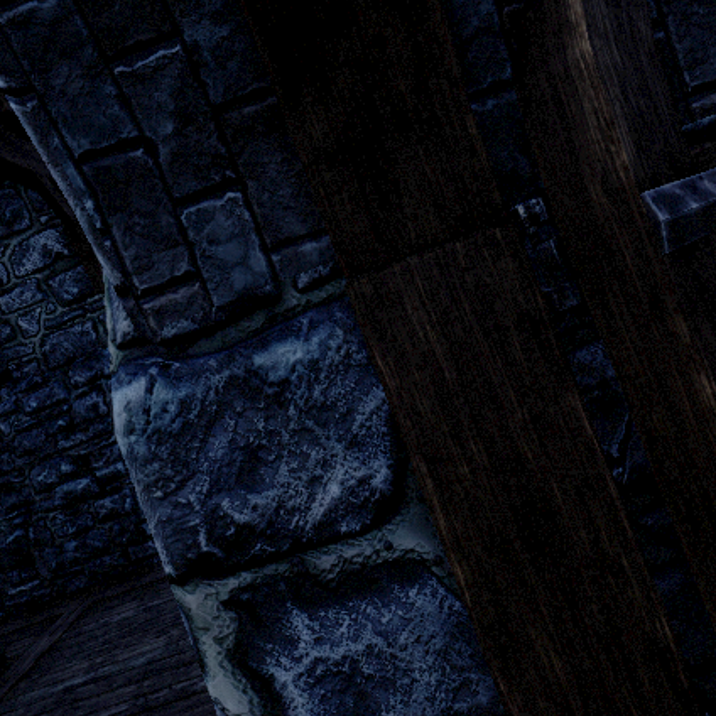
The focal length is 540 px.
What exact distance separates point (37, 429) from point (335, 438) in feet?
25.4

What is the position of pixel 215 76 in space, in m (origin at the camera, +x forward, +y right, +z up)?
(1.13, -0.32, 0.63)

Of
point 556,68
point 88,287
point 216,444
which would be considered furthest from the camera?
point 88,287

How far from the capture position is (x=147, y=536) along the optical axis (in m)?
7.47

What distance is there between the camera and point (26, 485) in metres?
7.57

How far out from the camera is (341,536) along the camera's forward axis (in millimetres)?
1326

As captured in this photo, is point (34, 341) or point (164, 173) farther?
point (34, 341)

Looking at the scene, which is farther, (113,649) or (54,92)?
(113,649)

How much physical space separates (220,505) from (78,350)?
24.7 ft

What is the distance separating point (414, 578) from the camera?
133 cm

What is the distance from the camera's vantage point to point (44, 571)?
7.54 m

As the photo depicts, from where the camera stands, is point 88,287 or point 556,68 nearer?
point 556,68

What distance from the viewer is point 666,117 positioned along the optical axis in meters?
1.12

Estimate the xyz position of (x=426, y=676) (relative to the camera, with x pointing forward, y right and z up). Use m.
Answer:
(1.35, 0.15, -0.74)

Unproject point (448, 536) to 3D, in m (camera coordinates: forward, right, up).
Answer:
(1.30, 0.20, -0.40)

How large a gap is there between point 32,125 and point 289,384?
2.70ft

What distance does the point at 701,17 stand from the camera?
3.89 feet

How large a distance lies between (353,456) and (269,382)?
0.27 m

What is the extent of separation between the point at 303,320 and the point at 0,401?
8307 millimetres

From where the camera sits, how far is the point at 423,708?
1359mm

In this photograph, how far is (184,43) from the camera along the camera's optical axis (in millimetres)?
1091

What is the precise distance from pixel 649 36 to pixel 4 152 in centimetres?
715

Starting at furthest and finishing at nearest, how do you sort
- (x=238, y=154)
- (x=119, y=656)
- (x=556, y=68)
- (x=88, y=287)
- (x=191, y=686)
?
(x=88, y=287) → (x=119, y=656) → (x=191, y=686) → (x=238, y=154) → (x=556, y=68)
